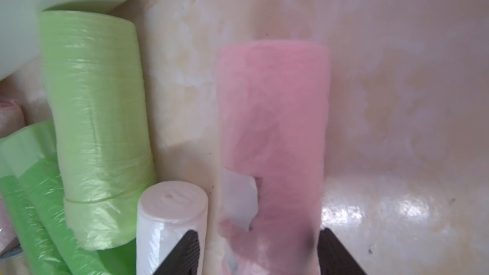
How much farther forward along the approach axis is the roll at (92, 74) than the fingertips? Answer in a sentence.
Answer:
The remaining forward travel before the fingers are even with the roll at (92, 74) is 53 millimetres.
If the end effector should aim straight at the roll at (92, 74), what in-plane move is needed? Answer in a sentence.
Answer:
Aligning the claw with the roll at (92, 74) in the gripper's own frame takes 92 millimetres to the left and 58 millimetres up.
